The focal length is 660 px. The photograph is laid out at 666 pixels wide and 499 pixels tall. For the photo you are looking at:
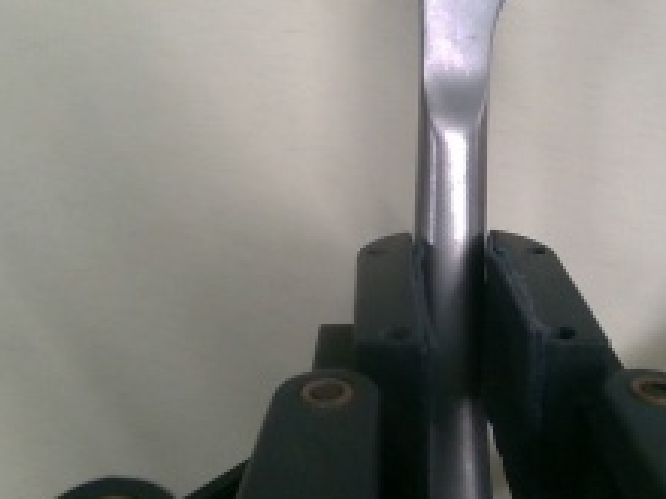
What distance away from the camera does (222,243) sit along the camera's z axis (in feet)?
0.496

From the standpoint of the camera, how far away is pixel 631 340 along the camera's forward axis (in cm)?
13.6

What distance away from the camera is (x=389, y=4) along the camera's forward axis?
5.88 inches

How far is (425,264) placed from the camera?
0.309 ft

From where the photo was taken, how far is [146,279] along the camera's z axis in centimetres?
15.3

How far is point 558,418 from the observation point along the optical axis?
6.9cm

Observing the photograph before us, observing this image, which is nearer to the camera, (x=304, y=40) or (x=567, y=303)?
(x=567, y=303)

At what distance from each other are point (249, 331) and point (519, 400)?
0.085 m

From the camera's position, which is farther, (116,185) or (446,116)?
(116,185)

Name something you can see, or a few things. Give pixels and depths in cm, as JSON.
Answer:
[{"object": "slim handle", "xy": [452, 192], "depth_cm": 9.2}, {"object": "beige tray", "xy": [52, 192], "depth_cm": 15.8}]

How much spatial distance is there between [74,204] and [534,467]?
0.405ft

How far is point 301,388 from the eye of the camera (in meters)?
0.069

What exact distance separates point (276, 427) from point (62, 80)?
0.415ft

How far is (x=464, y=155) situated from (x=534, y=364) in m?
0.034

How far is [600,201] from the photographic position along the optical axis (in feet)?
0.458

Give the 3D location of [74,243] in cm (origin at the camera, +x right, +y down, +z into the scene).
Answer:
(-5.9, -0.1, 15.6)

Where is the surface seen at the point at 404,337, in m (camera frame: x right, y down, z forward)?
(0.008, 0.010, 0.072)

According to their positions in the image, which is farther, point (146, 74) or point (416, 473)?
point (146, 74)
